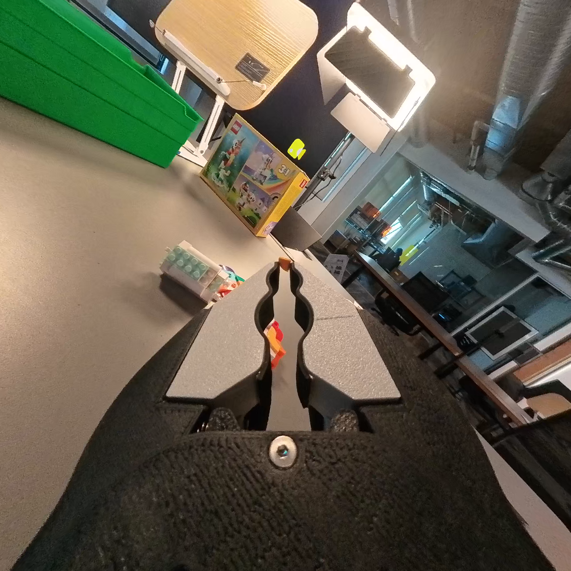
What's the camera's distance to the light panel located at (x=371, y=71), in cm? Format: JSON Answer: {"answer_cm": 45}
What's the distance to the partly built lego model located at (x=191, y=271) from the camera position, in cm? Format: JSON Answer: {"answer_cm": 20}
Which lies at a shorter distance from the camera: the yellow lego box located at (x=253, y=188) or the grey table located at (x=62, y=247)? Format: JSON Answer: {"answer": "grey table"}
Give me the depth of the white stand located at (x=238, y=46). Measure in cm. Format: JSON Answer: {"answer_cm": 50}
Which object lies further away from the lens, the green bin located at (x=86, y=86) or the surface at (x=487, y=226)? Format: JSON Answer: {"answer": "surface at (x=487, y=226)"}
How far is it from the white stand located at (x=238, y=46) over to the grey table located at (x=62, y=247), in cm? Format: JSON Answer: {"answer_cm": 57}
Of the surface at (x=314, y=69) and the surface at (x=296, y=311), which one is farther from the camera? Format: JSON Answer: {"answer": "surface at (x=314, y=69)"}
